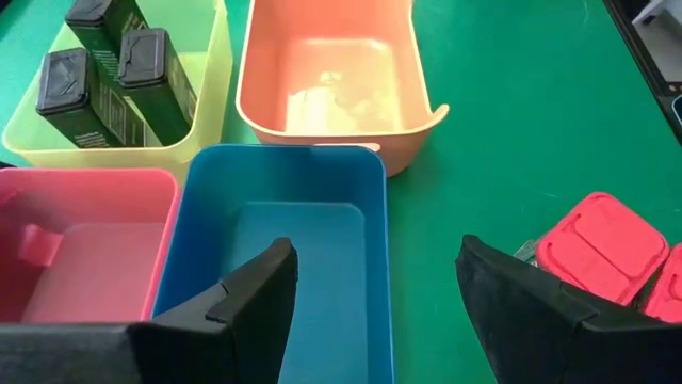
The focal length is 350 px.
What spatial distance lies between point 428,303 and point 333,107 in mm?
198

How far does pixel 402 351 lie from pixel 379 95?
232 mm

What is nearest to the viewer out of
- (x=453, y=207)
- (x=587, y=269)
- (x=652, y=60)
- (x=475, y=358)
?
(x=587, y=269)

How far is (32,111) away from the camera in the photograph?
0.804 ft

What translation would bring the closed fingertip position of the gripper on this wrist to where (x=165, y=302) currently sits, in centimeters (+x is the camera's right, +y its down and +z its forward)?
(-10.8, 3.9, 7.8)

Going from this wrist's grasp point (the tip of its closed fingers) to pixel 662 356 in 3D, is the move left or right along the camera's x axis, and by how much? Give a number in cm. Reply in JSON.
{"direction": "right", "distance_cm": 3.1}

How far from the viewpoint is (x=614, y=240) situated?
184 millimetres

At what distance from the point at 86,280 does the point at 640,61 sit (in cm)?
57.1

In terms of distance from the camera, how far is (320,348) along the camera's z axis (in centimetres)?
23.0

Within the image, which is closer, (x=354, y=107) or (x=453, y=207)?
(x=453, y=207)

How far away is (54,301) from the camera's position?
24.0 cm

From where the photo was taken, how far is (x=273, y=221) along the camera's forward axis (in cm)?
27.5

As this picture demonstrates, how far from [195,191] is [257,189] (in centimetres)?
5.3

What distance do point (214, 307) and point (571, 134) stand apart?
1.199 feet

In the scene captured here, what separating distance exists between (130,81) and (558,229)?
284 millimetres

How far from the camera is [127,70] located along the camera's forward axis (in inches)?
9.36

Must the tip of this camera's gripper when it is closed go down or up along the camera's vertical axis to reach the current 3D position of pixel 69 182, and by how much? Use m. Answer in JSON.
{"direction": "up", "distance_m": 0.028}

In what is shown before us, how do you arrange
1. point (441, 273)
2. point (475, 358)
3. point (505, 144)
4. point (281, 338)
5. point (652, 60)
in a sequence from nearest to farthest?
point (281, 338) → point (475, 358) → point (441, 273) → point (505, 144) → point (652, 60)

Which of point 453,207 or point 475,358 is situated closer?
point 475,358

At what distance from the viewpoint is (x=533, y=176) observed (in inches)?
11.92

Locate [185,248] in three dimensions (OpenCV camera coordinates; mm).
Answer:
(-96, 31, 210)

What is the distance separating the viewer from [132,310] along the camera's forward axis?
0.783 ft

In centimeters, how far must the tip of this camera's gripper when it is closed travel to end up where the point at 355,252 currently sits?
15.6

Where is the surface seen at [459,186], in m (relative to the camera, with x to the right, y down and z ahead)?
(0.099, -0.009, 0.297)

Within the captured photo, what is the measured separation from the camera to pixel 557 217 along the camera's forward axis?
0.28 metres

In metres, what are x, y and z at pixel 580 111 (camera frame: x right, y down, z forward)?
(0.235, -0.085, 0.341)
